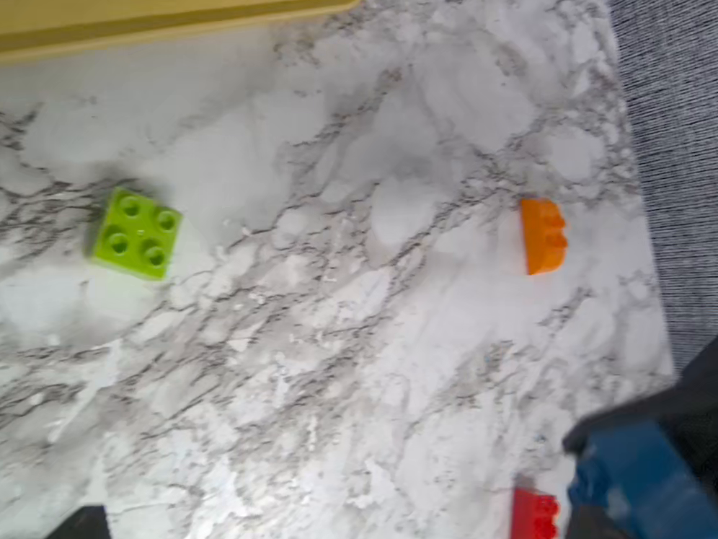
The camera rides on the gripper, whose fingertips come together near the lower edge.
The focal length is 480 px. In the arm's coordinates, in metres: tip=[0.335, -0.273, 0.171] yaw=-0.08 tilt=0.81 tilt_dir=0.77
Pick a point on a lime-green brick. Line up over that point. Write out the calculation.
Lime-green brick: pixel (138, 229)
Spot straight below the gripper: (135, 405)
Error right in the picture ≈ -0.006 m
Error up in the picture ≈ 0.074 m
Picture right, in the arm's axes = (cos(yaw), sin(yaw)) = (cos(-0.08), sin(-0.08)) = (0.997, -0.080)
Picture up, in the arm's axes = (-sin(yaw), cos(yaw)) = (0.080, 0.997)
Move = error right × picture right + error up × picture up = -0.006 × (0.997, -0.080) + 0.074 × (0.080, 0.997) = (0.000, 0.074) m
Target = tip + move = (0.335, -0.273) + (0.000, 0.074) = (0.335, -0.199) m
Length of the move = √(0.000² + 0.074²) = 0.074 m
Lined up already (within 0.02 m)? 0.074 ≥ 0.02, so no
